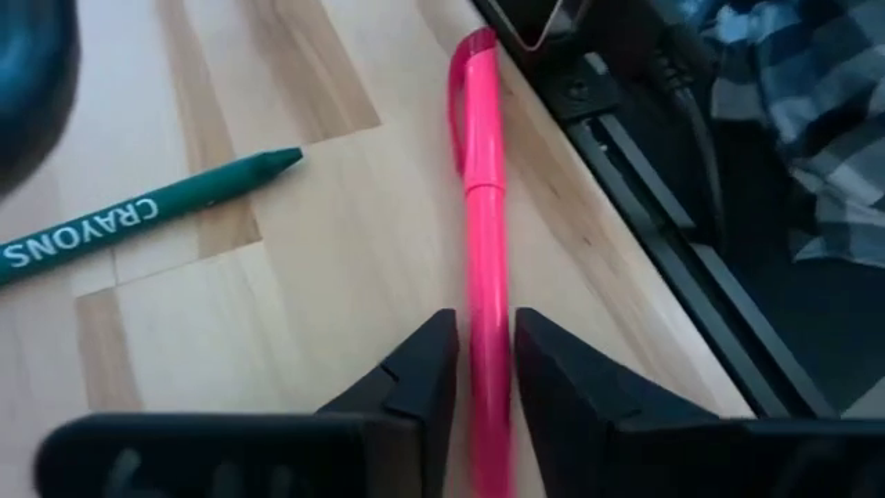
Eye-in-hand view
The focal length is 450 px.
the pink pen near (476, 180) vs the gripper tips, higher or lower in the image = higher
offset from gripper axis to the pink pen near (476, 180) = left by 3 mm, up by 36 mm
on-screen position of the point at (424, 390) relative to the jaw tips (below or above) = below
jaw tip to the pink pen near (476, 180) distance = 37 mm
